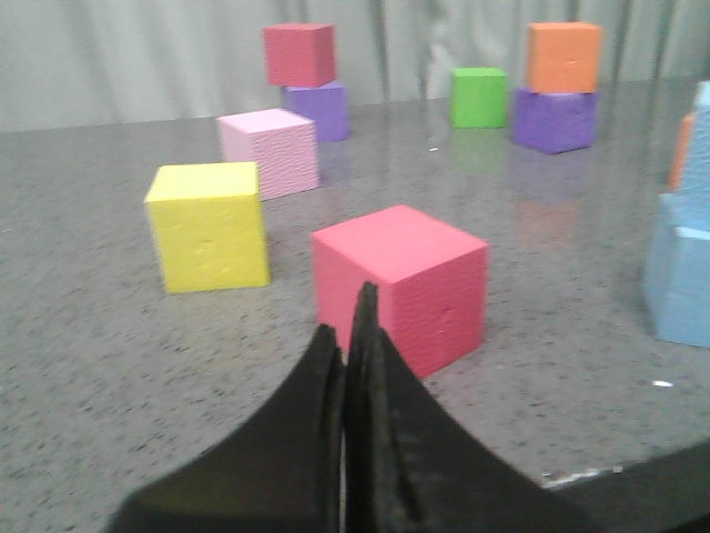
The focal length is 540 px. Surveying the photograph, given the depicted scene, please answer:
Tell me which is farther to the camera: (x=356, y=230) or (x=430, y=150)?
(x=430, y=150)

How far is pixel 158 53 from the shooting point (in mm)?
685

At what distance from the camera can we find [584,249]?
1.233 ft

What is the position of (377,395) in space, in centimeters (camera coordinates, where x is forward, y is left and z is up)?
(8.9, -0.4, -2.5)

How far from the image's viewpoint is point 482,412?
0.780ft

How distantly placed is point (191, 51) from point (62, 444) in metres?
0.58

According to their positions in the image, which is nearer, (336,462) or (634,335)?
(336,462)

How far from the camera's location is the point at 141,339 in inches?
11.34

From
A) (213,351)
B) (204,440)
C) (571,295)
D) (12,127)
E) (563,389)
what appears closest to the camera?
(204,440)

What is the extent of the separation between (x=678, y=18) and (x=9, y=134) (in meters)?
1.02

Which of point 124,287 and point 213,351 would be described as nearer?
point 213,351

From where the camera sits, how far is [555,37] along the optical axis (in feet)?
1.74

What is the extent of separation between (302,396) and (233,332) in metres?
0.21

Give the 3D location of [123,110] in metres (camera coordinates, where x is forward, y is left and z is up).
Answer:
(0.700, 0.297, 0.168)

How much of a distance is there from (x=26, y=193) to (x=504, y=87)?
511mm

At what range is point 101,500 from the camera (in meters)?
0.20

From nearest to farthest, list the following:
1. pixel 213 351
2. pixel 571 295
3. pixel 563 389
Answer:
pixel 563 389 < pixel 213 351 < pixel 571 295

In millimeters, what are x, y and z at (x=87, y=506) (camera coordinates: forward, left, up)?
(198, 97, -96)

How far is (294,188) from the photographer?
473mm

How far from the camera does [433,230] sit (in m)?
0.27

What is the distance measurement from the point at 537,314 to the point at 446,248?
0.296ft

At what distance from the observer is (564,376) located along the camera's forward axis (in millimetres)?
258
